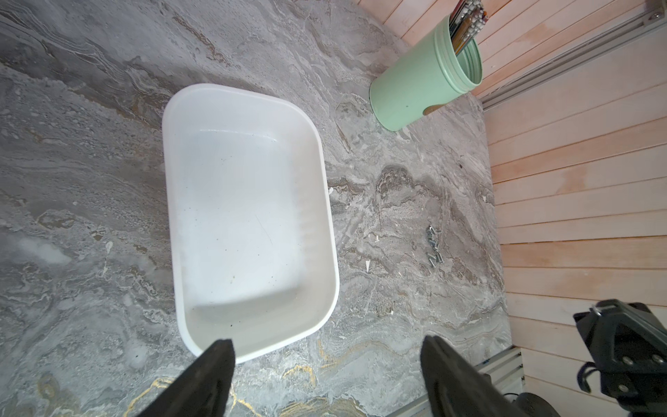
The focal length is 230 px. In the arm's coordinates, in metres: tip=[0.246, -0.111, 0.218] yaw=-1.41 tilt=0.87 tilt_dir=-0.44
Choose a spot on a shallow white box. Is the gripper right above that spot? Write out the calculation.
Shallow white box: pixel (321, 182)
Where the gripper would land: (226, 296)
Error right in the image ≈ 0.086 m
Error up in the image ≈ 0.123 m
Image right, in the arm's axes = (cos(yaw), sin(yaw)) = (cos(-1.41), sin(-1.41)) = (0.160, -0.987)
Image up, in the arm's axes = (-sin(yaw), cos(yaw)) = (0.987, 0.160)
Move = error right · image right + error up · image up = 0.086 · (0.160, -0.987) + 0.123 · (0.987, 0.160) = (0.135, -0.065) m
Target = tip + move = (0.246, -0.111) + (0.135, -0.065) = (0.381, -0.176) m
Distance to move = √(0.135² + (-0.065)²) = 0.150 m
Lined up (within 0.02 m)? 0.150 ≥ 0.02, so no
